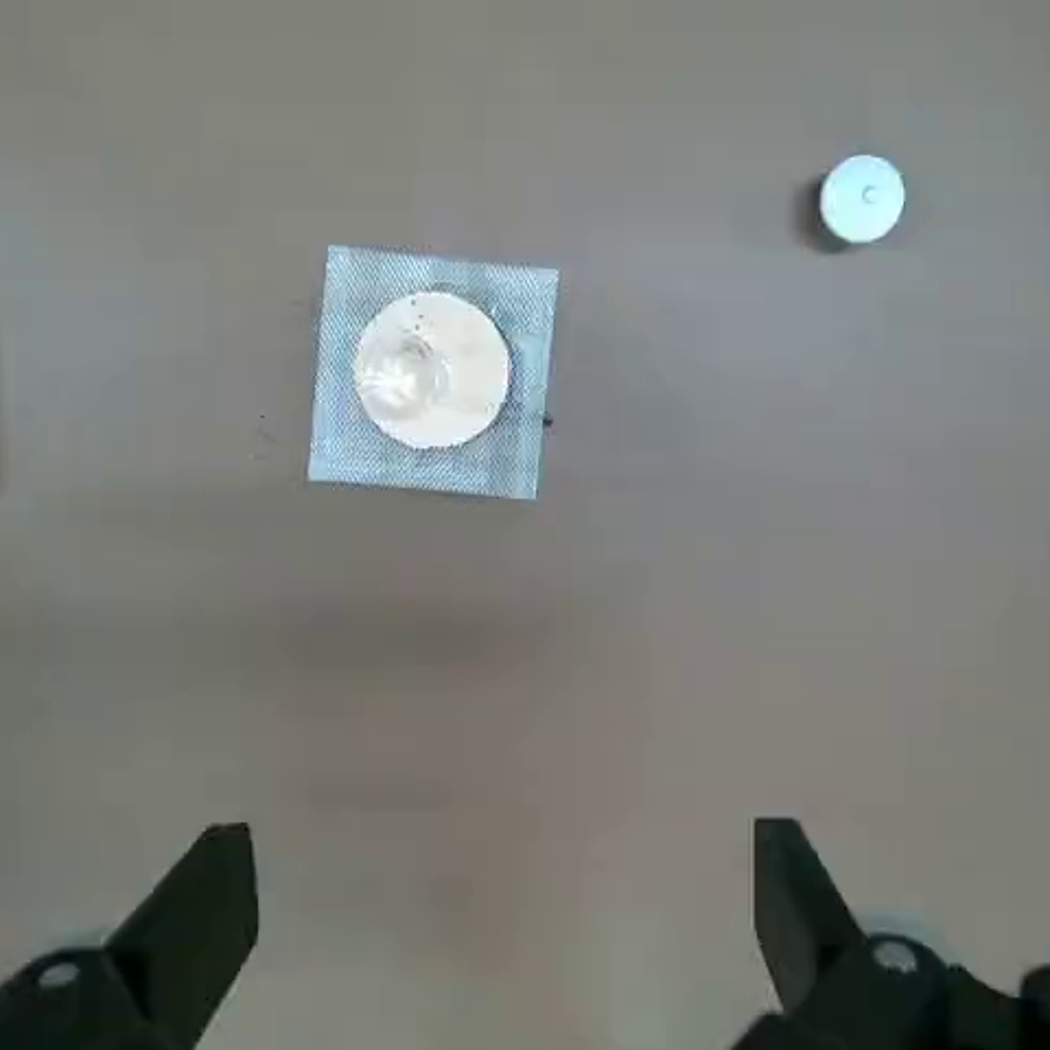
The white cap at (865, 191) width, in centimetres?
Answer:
The white cap at (865, 191) has a width of 5.1 cm.
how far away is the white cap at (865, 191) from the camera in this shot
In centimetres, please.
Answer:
Relative to the camera, the white cap at (865, 191) sits at a depth of 52.3 cm.
